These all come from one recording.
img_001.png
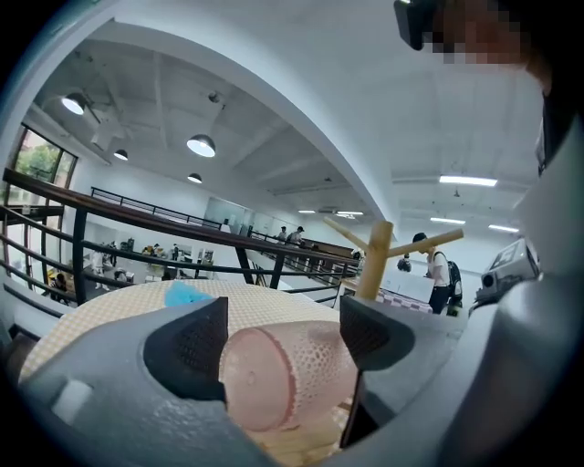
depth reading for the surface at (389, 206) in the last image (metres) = 3.36
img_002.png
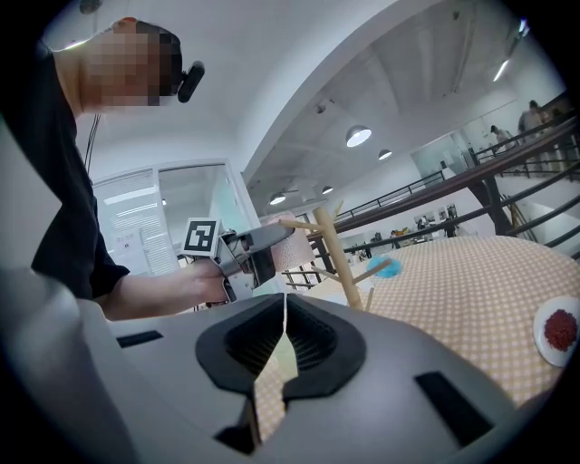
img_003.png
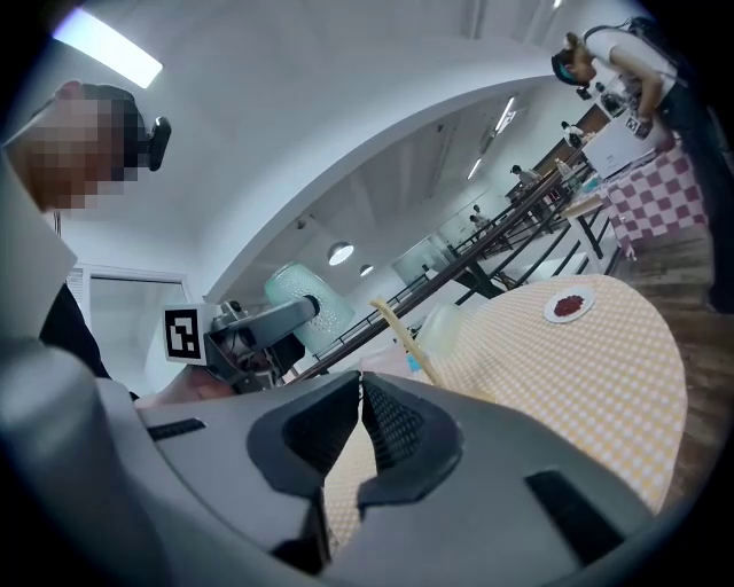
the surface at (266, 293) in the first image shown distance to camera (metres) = 0.68
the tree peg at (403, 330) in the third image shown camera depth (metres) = 0.34
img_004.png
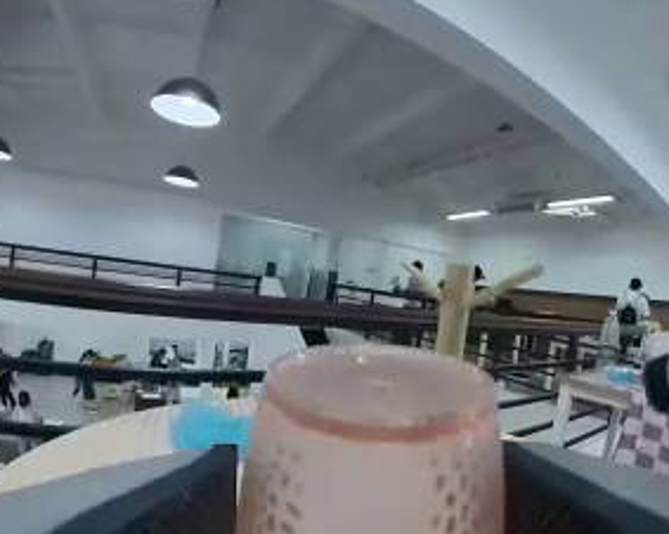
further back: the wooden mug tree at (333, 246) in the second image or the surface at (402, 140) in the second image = surface at (402, 140) in the second image
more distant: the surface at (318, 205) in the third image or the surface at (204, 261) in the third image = surface at (318, 205) in the third image
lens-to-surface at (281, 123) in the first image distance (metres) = 2.81
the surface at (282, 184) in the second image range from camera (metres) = 5.47
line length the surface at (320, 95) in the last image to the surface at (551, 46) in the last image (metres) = 3.57
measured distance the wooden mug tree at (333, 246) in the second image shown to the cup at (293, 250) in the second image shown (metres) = 0.09
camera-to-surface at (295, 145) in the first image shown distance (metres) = 3.50
